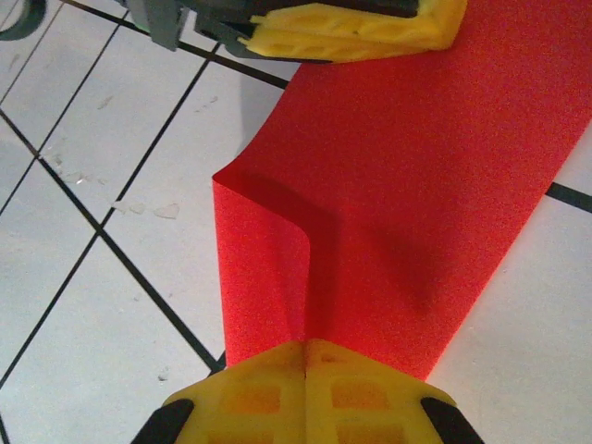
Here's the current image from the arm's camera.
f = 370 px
**Question:** how far away is pixel (264, 339) from the camera in this shot
[A] 23 cm [B] 11 cm
**Answer:** B

**Question:** What's the camera's distance to pixel (514, 333)?
[A] 14 cm [B] 9 cm
**Answer:** B

**Question:** Checking: how far is pixel (344, 240) from my camera right now?
[A] 11 cm [B] 7 cm
**Answer:** A

**Question:** From the camera, how far is pixel (308, 401)?
[A] 3 cm [B] 6 cm
**Answer:** B

**Question:** What's the depth to pixel (100, 18)?
[A] 24 cm [B] 49 cm [C] 35 cm
**Answer:** A

**Question:** Determine the additional camera distance of pixel (17, 104) over pixel (137, 328).
[A] 24 cm [B] 12 cm
**Answer:** B

